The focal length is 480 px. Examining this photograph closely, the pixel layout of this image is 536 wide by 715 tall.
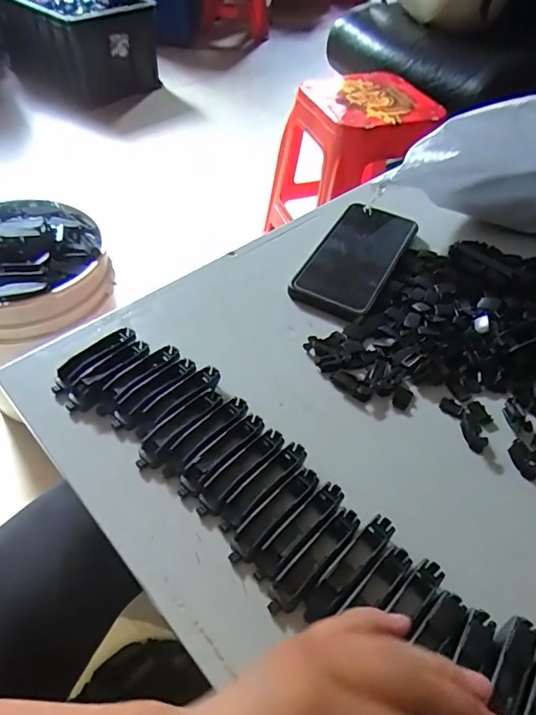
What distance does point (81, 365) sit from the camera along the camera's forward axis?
367 millimetres

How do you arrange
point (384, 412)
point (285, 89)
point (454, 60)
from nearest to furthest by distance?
point (384, 412) < point (454, 60) < point (285, 89)

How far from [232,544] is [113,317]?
0.225 metres

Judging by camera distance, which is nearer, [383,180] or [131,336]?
[131,336]

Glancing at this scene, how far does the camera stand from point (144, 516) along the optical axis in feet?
1.031

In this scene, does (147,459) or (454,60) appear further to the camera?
(454,60)

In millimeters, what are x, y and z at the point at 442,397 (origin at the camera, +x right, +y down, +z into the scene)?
(140, 32, 385)

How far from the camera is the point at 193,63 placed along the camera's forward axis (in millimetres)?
2158

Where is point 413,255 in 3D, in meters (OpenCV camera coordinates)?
(0.152, -0.107, 0.500)

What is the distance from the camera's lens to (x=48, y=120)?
2204 mm

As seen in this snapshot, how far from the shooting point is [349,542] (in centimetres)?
29.5

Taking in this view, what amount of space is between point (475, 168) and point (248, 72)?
226.8 cm

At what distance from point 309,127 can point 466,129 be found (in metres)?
0.831

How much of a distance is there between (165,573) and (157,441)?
8.4 cm

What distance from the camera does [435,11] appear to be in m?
1.278

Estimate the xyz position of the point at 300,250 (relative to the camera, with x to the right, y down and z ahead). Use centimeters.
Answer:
(3.2, -10.6, 47.5)

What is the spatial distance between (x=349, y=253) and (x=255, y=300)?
4.58 inches

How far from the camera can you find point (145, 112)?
2.067m

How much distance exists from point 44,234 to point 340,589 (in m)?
0.749

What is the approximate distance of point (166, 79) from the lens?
6.758 ft

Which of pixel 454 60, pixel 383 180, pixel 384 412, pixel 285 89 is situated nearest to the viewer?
pixel 384 412

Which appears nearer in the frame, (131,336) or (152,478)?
(152,478)

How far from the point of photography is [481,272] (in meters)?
0.474
